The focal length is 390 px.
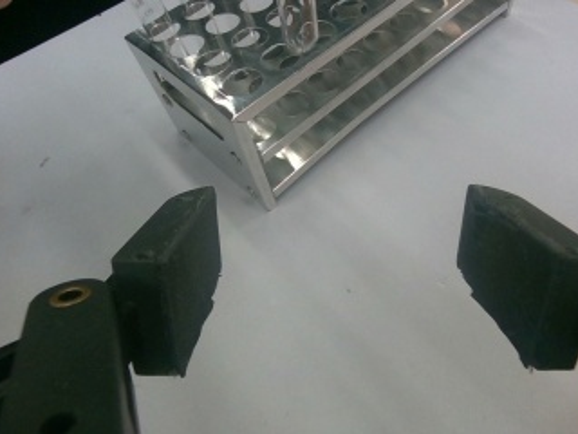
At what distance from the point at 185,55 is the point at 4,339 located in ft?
0.579

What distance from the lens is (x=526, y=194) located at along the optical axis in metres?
0.206

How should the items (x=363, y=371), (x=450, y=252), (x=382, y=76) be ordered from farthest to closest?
(x=382, y=76)
(x=450, y=252)
(x=363, y=371)

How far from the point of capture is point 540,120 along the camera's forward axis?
0.230 metres

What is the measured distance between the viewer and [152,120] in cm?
29.1

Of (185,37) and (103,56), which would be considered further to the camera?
(103,56)

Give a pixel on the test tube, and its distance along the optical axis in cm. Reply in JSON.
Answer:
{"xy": [297, 28], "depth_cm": 19.5}

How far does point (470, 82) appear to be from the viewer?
257 millimetres

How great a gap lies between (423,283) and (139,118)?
229 millimetres

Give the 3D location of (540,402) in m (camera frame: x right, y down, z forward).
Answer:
(0.103, 0.076, 0.154)

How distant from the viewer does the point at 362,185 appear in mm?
228

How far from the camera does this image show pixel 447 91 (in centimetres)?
25.6

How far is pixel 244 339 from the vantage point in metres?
0.192

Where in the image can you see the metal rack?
(291, 100)

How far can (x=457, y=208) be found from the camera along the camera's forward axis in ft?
0.683

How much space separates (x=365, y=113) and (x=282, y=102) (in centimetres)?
6.0

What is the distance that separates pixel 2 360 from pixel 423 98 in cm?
25.6

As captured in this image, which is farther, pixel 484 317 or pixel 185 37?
pixel 185 37

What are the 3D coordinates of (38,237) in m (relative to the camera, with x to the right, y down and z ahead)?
(-0.153, 0.013, 0.250)
